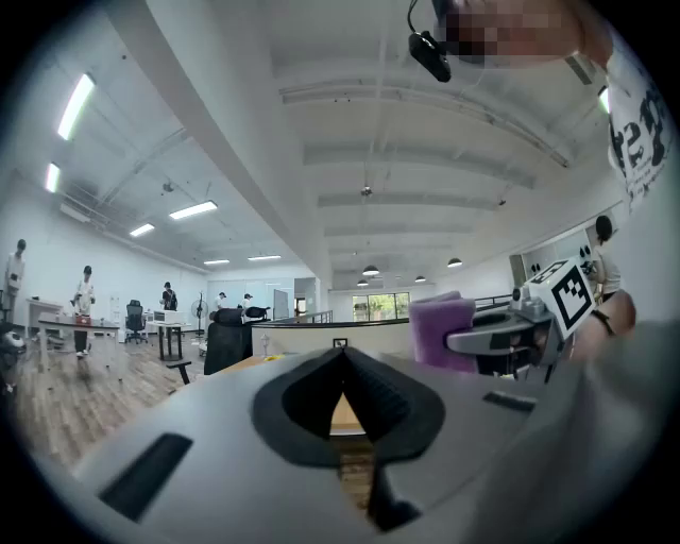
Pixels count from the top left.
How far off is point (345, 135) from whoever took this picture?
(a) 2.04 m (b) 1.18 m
(a) 2.04 m

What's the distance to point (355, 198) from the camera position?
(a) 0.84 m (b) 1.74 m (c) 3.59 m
(c) 3.59 m

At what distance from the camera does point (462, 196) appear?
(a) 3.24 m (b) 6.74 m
(a) 3.24 m

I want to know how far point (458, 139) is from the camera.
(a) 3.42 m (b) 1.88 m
(b) 1.88 m

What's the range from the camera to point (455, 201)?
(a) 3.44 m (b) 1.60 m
(a) 3.44 m

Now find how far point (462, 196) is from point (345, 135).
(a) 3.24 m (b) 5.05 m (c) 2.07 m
(a) 3.24 m

